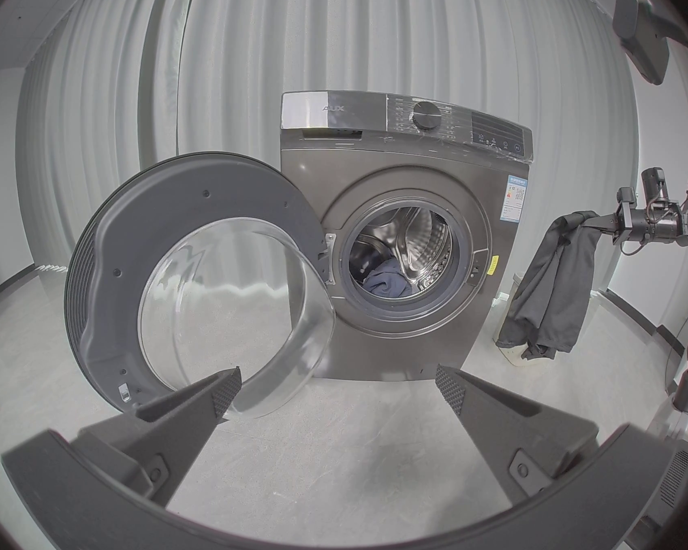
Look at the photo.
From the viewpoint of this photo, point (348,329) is 0.587 m away.
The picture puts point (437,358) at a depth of 0.644 m.
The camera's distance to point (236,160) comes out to 0.219 m.
